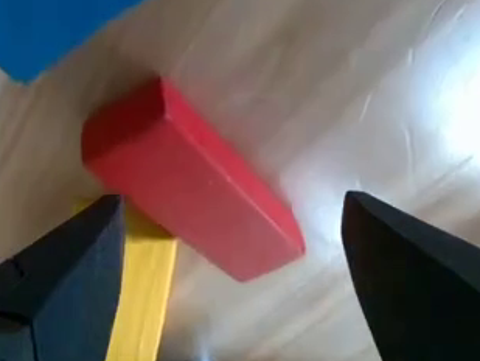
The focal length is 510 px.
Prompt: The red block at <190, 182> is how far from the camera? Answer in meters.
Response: 0.125 m.

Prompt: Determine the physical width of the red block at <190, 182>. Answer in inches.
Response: 1.1 in.

